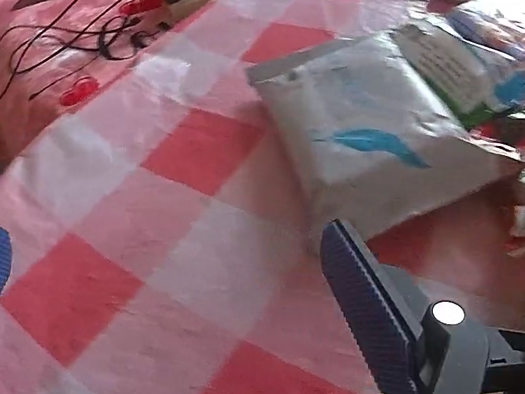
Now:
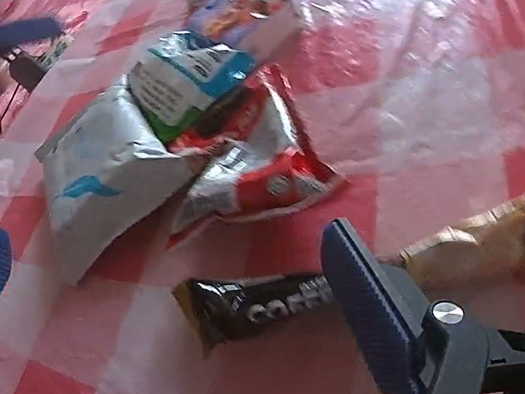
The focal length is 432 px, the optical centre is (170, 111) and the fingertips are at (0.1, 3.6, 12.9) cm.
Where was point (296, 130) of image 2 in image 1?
out of view
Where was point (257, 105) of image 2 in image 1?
out of view
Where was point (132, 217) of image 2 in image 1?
[433, 200]
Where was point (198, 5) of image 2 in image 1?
out of view
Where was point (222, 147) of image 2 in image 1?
out of view
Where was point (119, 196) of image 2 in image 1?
[426, 171]
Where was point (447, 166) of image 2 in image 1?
out of view
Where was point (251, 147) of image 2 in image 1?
out of view
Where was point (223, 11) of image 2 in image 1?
[496, 20]
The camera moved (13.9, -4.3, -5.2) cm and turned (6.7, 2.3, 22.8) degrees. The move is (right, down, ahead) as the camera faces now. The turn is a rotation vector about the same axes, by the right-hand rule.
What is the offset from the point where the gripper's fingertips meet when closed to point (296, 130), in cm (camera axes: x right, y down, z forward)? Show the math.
Same point in image 1: out of view, so can't triangulate
Depth ≈ 17.9 cm
Right of the camera ≈ 5.4 cm
Down from the camera ≈ 0.8 cm
From the fingertips = (right, down, depth) − fingertips = (5.4, 0.8, 17.9) − (0.1, 3.6, 12.9) = (5.3, -2.8, 5.0) cm
If I closed now, would that point be between the fingertips? no
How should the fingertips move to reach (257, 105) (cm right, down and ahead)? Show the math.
Same point in image 1: out of view, so can't triangulate
Depth ≈ 21.2 cm
Right of the camera = (x − centre x) × depth ÷ focal length = (257 − 170) × 21.2 ÷ 432 = 4.3 cm
Down from the camera = (y − centre y) × depth ÷ focal length = (105 − 111) × 21.2 ÷ 432 = -0.3 cm
From the fingertips = (right, down, depth) − fingertips = (4.3, -0.3, 21.2) − (0.1, 3.6, 12.9) = (4.2, -3.9, 8.3) cm
If I closed now, would that point be between the fingertips? no
